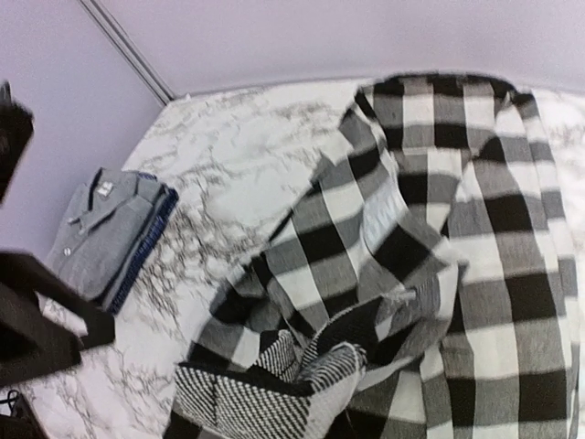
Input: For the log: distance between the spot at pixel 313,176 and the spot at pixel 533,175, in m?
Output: approx 0.234 m
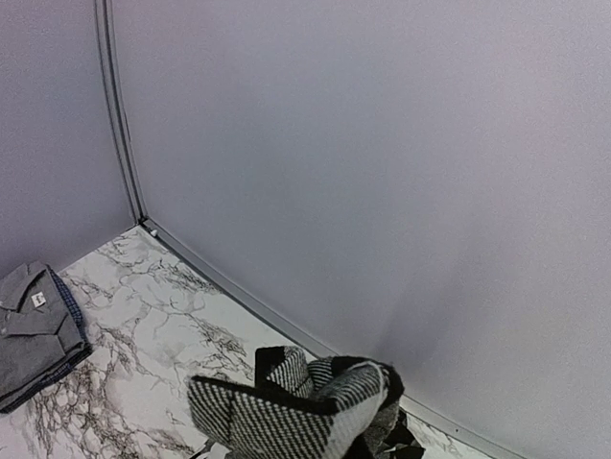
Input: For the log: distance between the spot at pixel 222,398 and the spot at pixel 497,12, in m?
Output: approx 0.273 m
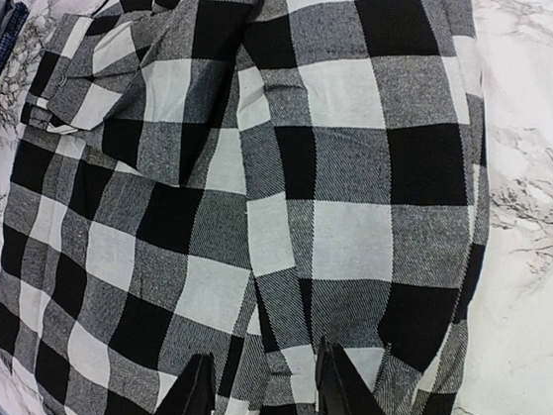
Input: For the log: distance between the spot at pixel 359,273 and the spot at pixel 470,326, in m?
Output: approx 0.071 m
